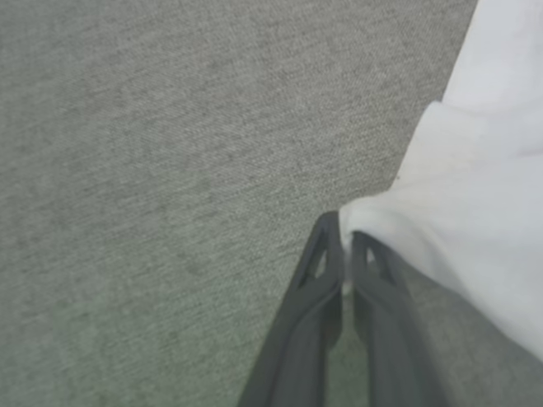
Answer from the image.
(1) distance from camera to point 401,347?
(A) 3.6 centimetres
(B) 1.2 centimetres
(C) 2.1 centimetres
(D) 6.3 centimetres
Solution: D
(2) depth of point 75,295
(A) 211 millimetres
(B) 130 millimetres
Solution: B
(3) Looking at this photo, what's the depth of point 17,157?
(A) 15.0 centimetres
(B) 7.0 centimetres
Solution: A
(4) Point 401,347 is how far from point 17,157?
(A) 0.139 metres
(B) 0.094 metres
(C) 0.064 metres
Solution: A
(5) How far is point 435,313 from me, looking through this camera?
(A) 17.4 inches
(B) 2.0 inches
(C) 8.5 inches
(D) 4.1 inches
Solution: D
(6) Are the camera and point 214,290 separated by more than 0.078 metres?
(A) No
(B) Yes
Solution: B
